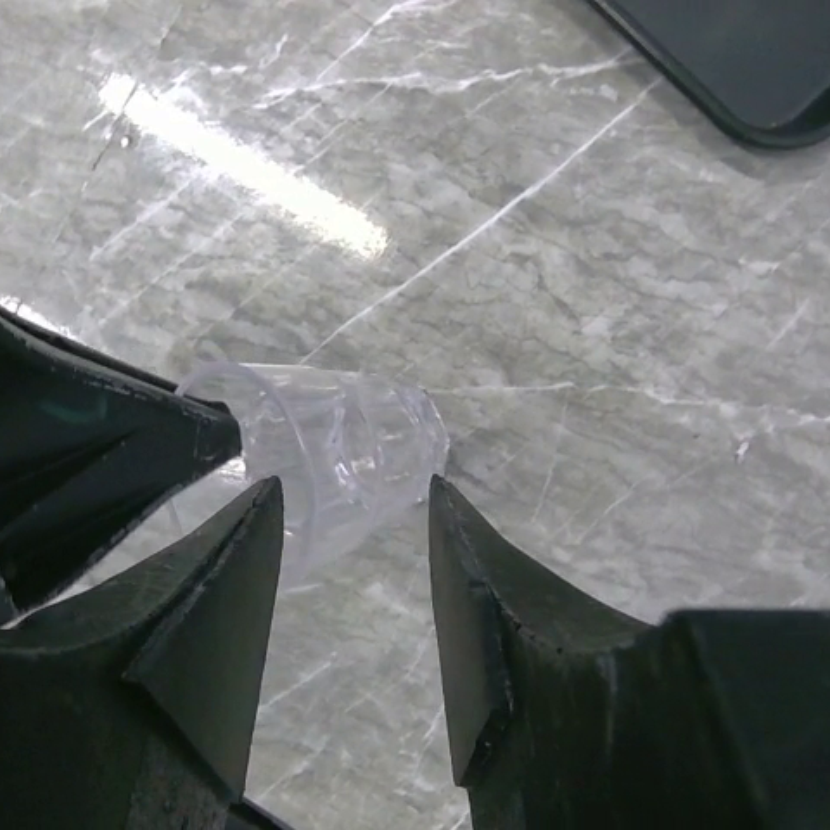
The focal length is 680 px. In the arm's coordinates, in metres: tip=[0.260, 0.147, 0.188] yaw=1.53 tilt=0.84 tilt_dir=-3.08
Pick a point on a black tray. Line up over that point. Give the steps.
Black tray: pixel (780, 70)
Spot straight below the gripper: (410, 435)
Error right in the image ≈ 0.164 m
Error up in the image ≈ 0.164 m
Image right, in the arm's axes = (cos(yaw), sin(yaw)) = (cos(1.53), sin(1.53)) = (0.041, 0.999)
Image up, in the arm's axes = (-sin(yaw), cos(yaw)) = (-0.999, 0.041)
Move = error right × image right + error up × image up = 0.164 × (0.041, 0.999) + 0.164 × (-0.999, 0.041) = (-0.157, 0.171) m
New position = tip + move = (0.260, 0.147) + (-0.157, 0.171) = (0.103, 0.318) m
Distance to move = √((-0.157)² + 0.171²) = 0.232 m
Lined up to begin with (within 0.02 m)? 0.232 ≥ 0.02, so no
